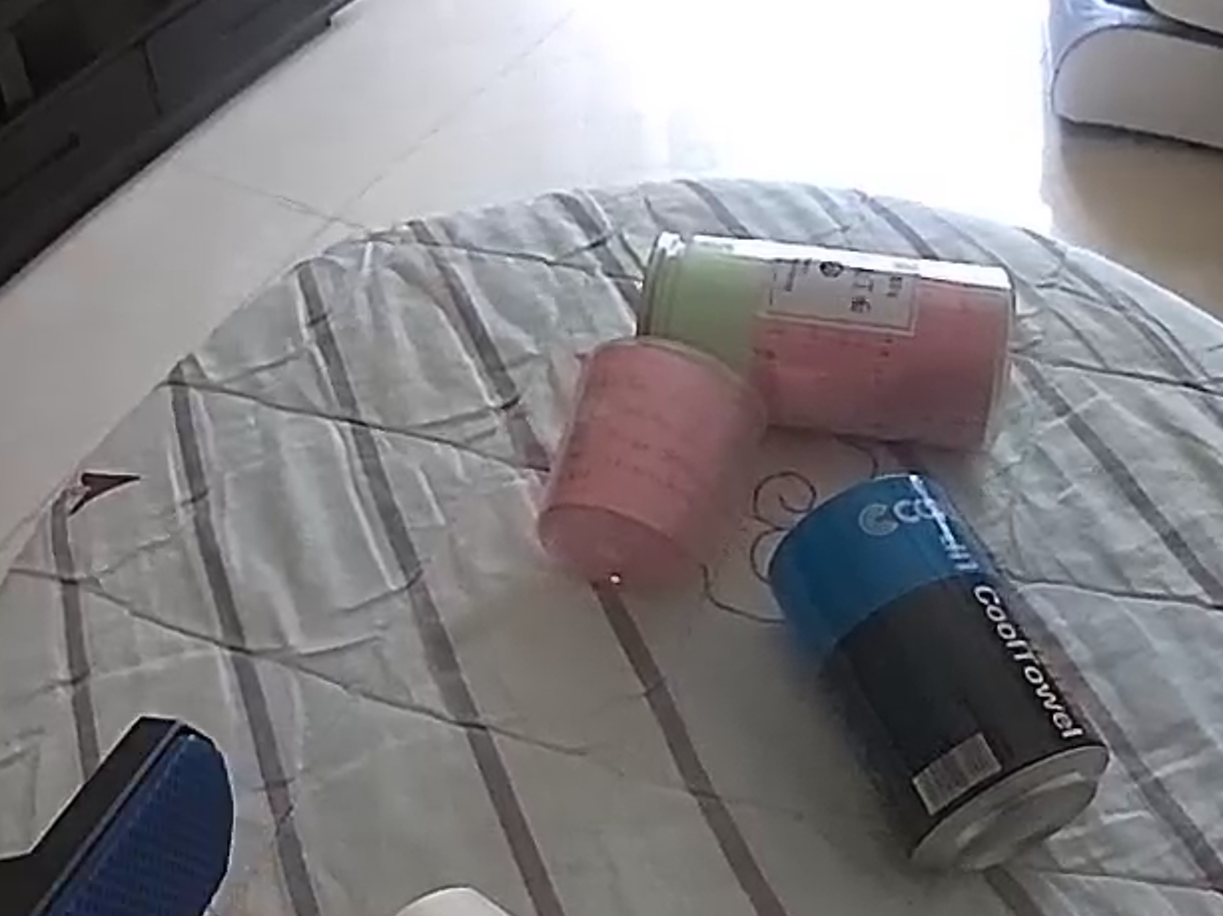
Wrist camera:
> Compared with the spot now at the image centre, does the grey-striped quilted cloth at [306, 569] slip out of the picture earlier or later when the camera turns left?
later
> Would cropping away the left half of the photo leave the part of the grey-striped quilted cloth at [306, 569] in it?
no
